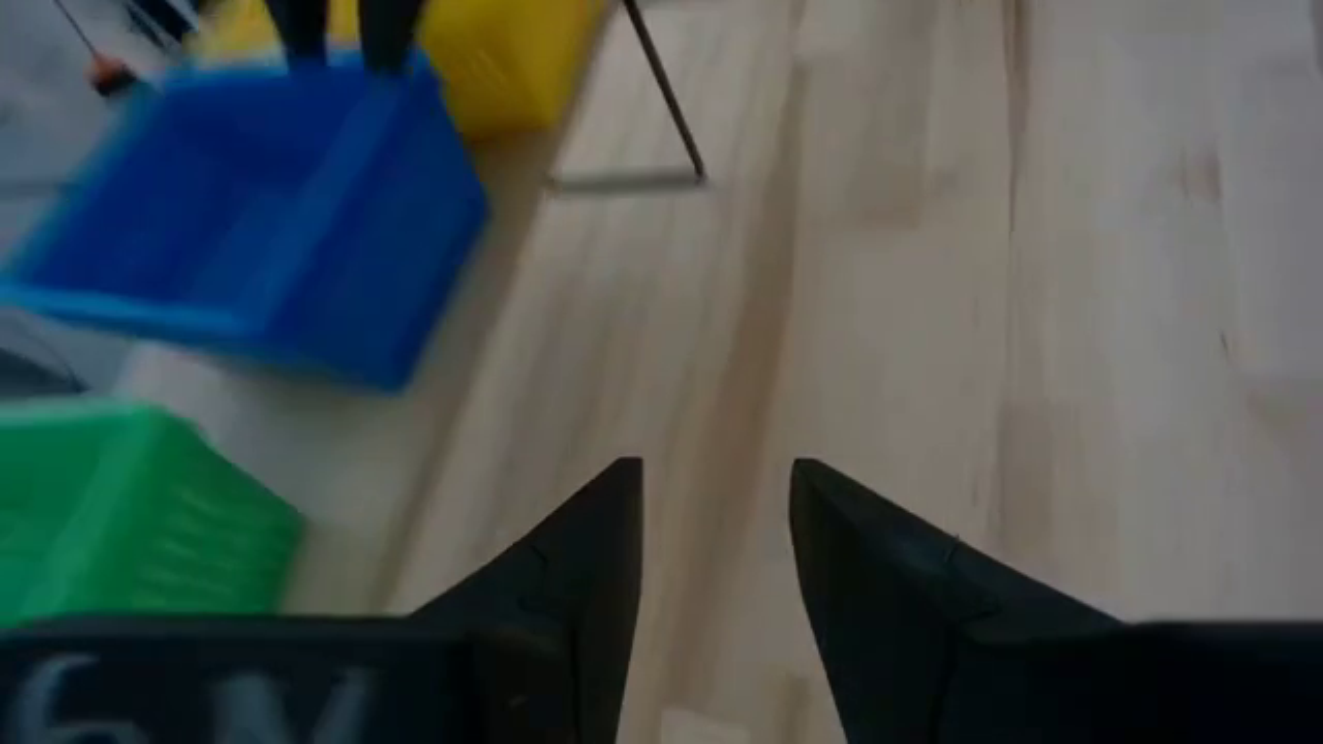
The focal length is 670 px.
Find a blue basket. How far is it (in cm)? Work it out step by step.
Location: (195, 224)
Edge pixels: (94, 157), (474, 239)
Apparent span = √((474 - 94)² + (239 - 157)²) = 389 px
True span ≈ 15.3 cm
Depth = focal length · true span / apparent span = 670 · 15.3 / 389 = 26.4 cm
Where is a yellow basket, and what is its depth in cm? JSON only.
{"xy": [503, 44], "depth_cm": 26.1}
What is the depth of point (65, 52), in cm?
333.7
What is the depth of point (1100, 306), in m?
0.32
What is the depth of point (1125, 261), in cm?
33.0
